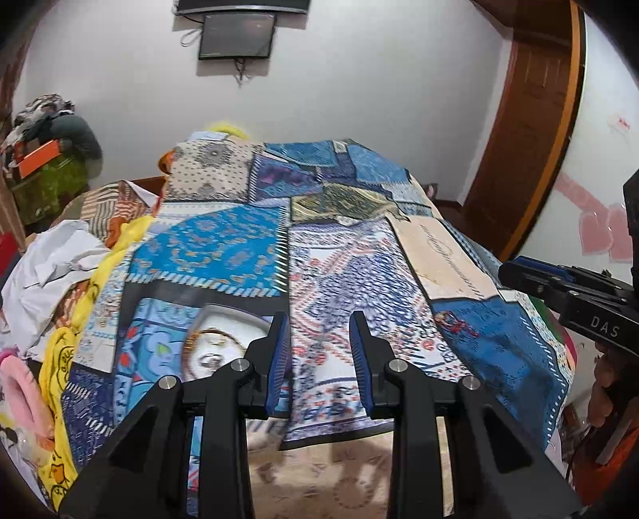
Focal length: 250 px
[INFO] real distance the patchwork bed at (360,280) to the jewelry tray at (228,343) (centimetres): 15.8
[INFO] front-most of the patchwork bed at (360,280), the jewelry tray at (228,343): jewelry tray
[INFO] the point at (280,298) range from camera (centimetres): 28.7
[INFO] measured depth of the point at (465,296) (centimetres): 27.7
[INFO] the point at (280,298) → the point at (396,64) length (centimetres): 166.1
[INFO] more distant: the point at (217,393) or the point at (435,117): point at (435,117)
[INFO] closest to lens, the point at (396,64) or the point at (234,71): point at (234,71)
